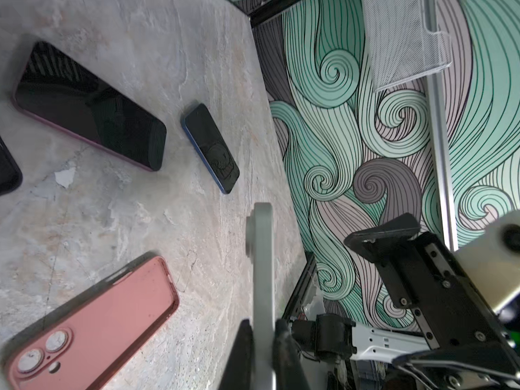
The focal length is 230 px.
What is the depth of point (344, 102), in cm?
67.9
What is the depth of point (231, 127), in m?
0.490
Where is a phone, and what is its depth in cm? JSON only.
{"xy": [60, 94], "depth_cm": 22.1}
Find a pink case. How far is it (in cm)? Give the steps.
Pixel: (104, 332)
Edge pixels: (77, 309), (119, 368)
Apparent size = √((119 - 77)² + (368 - 309)²) = 72 px
Real size ≈ 7.4 cm
Distance = focal length · real size / apparent size = 230 · 7.4 / 72 = 23.6 cm
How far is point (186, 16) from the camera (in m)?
0.416
